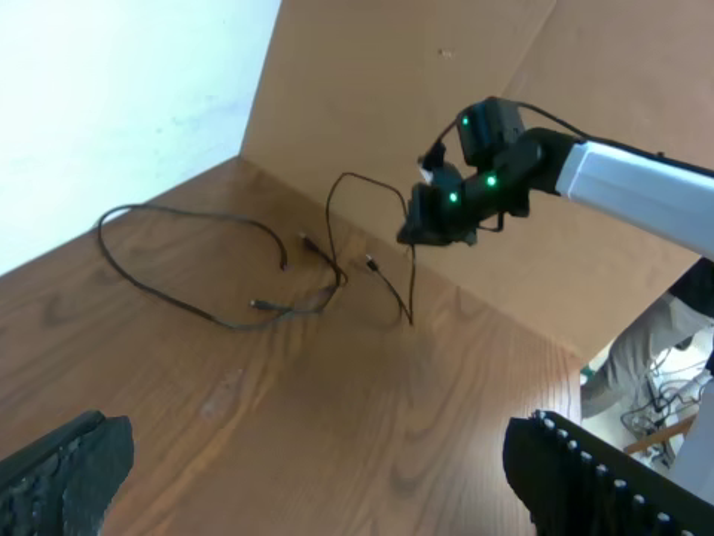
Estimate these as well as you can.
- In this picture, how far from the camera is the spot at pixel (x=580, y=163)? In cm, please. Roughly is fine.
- Relative to the camera, the spot at pixel (x=580, y=163) sits at a depth of 47 cm.
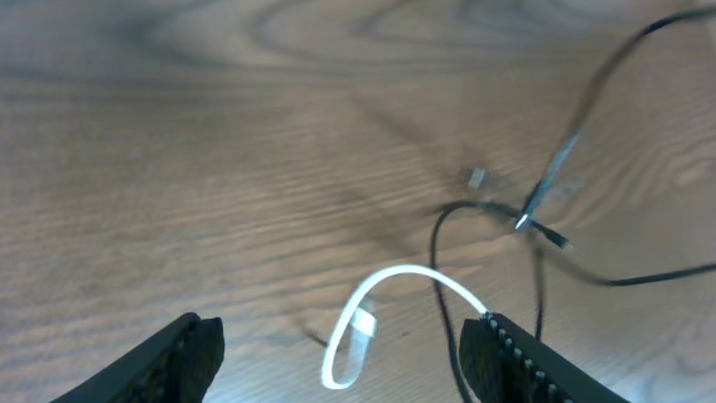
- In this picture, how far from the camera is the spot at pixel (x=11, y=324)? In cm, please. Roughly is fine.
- Relative to the camera, the spot at pixel (x=11, y=324) sits at a depth of 23 cm.
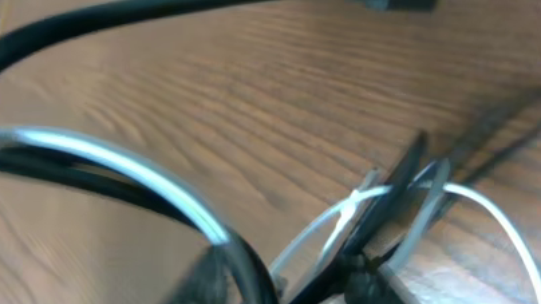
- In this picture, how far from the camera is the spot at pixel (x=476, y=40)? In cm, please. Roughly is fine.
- Relative to the camera, the spot at pixel (x=476, y=40) sits at a depth of 22 cm.
